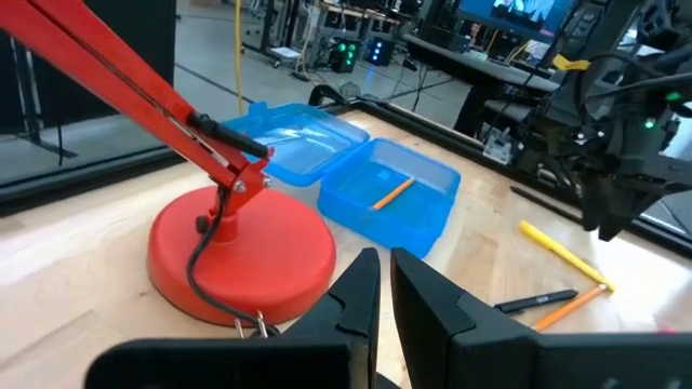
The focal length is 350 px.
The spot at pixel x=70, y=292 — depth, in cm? 22.0
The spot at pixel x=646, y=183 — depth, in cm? 36.5
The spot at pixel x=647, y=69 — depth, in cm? 36.8
